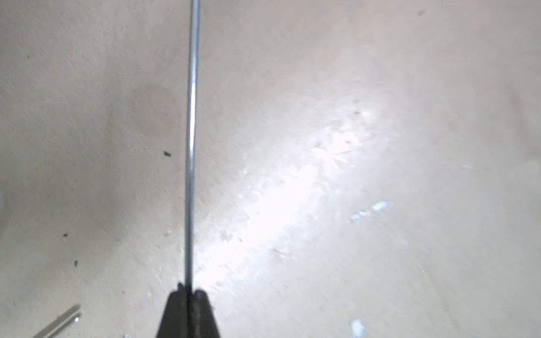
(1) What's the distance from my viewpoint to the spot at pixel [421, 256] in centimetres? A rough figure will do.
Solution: around 17cm
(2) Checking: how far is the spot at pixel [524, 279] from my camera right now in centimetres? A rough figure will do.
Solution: around 18cm
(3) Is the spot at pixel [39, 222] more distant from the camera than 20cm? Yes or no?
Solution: no
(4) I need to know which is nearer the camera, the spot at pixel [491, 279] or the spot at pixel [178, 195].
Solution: the spot at pixel [178, 195]
